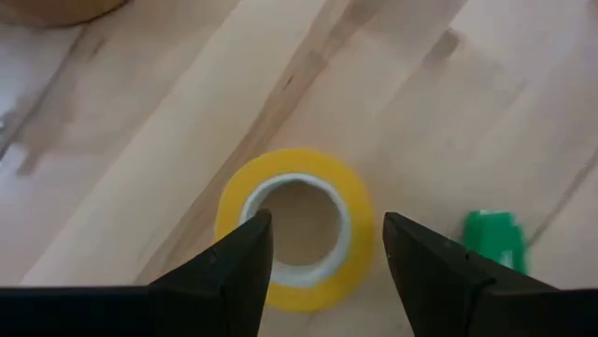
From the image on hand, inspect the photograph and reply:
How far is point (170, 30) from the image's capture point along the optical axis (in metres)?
0.175

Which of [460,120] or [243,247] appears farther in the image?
[460,120]

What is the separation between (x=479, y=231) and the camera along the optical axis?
0.141 m

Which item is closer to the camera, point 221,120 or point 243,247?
point 243,247

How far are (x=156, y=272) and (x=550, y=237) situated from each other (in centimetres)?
20.8

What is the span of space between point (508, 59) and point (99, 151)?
237 mm

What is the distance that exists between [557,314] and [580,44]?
0.606 ft

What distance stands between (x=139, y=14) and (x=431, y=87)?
17.1 cm

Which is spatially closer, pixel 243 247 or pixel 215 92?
pixel 243 247

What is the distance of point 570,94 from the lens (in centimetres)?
15.8

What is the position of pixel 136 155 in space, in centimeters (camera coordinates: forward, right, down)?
(17.5, -9.6, -0.9)

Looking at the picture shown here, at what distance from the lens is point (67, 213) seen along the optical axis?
0.576 ft

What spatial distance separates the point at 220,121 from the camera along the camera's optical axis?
17.3 centimetres

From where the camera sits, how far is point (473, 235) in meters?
0.145

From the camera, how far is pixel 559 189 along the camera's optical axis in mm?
154

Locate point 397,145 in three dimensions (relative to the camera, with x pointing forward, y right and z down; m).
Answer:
(0.163, 0.052, -0.014)

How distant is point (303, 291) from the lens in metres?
0.133
